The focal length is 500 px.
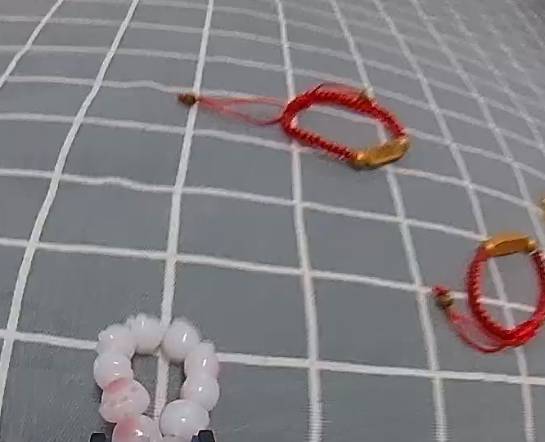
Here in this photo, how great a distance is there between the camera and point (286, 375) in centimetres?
16.0

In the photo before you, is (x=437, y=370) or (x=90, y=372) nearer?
(x=90, y=372)

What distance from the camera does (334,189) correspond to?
0.228m

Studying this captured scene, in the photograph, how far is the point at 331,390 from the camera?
0.530 feet

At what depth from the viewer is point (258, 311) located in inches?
6.82

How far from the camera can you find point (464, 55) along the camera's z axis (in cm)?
41.4

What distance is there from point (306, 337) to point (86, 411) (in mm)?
78

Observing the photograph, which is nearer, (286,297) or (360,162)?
(286,297)

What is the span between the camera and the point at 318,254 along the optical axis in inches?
7.81

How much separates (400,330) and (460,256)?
2.37 inches

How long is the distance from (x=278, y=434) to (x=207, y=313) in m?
0.047

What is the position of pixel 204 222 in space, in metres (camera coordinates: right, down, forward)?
(-0.026, 0.001, 0.193)

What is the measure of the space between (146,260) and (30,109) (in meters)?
0.105

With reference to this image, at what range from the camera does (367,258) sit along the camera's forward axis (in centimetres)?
20.4

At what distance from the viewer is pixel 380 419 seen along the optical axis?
0.160 metres

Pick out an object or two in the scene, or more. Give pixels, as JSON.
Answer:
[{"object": "pink-and-white bead bracelet", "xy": [154, 393]}]

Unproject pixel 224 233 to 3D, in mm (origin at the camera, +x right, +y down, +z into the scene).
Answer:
(-18, 5, 192)

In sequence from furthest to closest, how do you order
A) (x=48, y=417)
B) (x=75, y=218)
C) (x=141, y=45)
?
1. (x=141, y=45)
2. (x=75, y=218)
3. (x=48, y=417)
